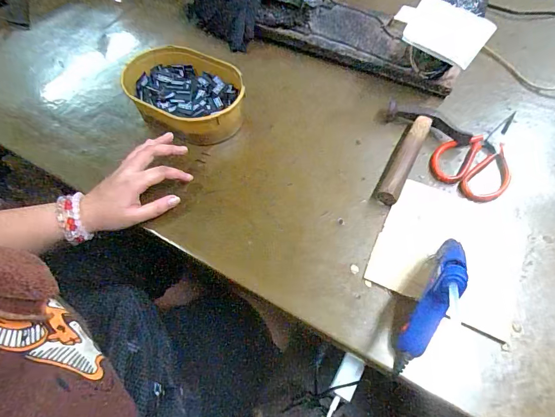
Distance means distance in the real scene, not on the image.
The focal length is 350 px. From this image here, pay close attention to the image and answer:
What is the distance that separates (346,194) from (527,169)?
249 mm

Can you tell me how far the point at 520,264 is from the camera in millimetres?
411

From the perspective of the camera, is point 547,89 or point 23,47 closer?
point 547,89

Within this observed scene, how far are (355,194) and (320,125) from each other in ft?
0.428

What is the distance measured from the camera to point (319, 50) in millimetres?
604

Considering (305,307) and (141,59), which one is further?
(141,59)

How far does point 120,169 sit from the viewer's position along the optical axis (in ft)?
1.408

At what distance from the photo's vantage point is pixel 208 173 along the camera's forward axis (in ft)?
1.631

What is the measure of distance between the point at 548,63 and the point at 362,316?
1.788 ft

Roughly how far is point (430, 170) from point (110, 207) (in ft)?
1.385

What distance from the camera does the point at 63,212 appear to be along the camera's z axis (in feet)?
1.347

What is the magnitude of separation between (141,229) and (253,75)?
33.3 centimetres

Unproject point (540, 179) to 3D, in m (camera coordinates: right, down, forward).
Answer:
(0.352, -0.039, 0.467)

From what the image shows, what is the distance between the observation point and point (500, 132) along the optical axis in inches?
19.87

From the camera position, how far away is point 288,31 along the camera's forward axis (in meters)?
0.617

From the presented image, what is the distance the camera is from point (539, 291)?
1.299 feet

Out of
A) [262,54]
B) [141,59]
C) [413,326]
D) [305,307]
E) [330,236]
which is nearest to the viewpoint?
[413,326]

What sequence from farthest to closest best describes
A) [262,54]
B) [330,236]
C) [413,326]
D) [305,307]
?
[262,54] > [330,236] > [305,307] > [413,326]

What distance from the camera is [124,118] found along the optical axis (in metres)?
0.548

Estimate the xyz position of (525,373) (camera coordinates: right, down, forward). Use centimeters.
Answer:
(25.0, 16.6, 35.2)

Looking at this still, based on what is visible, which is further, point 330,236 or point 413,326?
point 330,236

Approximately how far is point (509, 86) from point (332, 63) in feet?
0.933

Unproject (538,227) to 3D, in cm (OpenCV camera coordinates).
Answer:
(32.3, 2.3, 43.1)
